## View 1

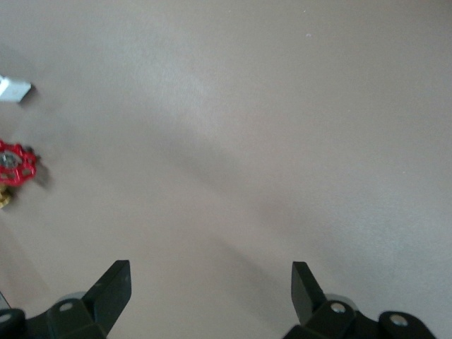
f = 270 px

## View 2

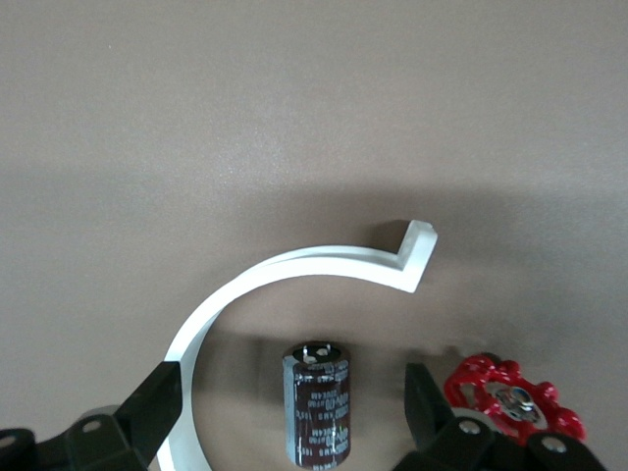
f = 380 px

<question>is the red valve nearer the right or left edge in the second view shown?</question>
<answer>right</answer>
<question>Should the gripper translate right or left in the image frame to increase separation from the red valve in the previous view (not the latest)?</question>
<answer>right</answer>
